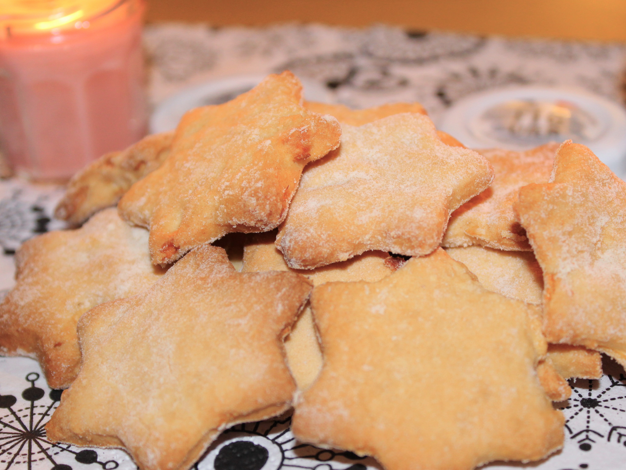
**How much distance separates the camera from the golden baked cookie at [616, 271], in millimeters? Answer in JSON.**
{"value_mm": 274}

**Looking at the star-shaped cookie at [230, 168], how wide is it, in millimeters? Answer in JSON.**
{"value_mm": 56}

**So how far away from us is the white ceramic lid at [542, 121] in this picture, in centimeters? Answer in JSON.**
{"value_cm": 42.3}

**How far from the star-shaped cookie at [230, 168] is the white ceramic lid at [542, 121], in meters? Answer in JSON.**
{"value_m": 0.178}

